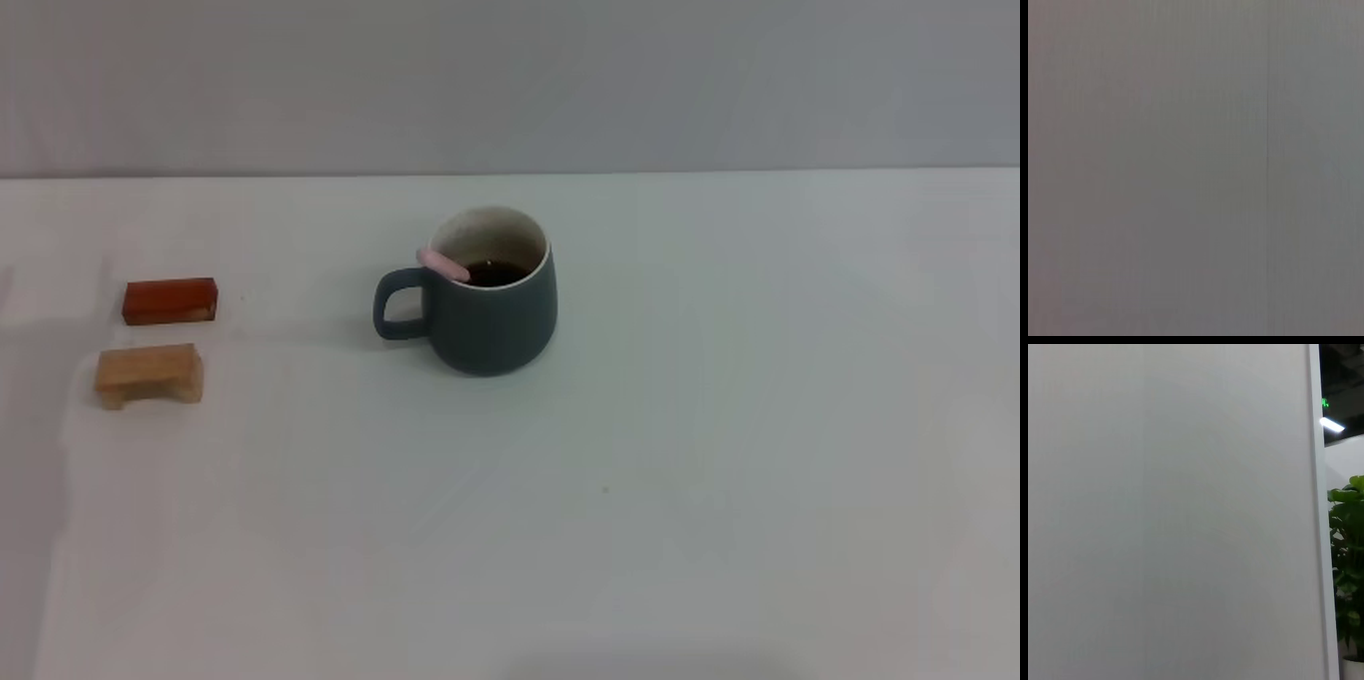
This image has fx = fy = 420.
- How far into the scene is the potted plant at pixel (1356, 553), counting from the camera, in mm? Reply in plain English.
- In this image, the depth of the potted plant at pixel (1356, 553) is roughly 2502 mm.
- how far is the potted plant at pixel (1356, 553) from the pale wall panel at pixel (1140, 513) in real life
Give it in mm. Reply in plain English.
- The vector from the pale wall panel at pixel (1140, 513) to the potted plant at pixel (1356, 553) has a length of 2106 mm.
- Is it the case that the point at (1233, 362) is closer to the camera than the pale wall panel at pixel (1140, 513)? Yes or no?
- No.
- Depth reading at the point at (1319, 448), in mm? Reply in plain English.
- Measured from the camera, the point at (1319, 448) is 1121 mm away.
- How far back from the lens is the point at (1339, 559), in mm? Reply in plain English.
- The point at (1339, 559) is at a depth of 2550 mm.
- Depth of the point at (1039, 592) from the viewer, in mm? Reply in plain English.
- The camera sees the point at (1039, 592) at a depth of 560 mm.
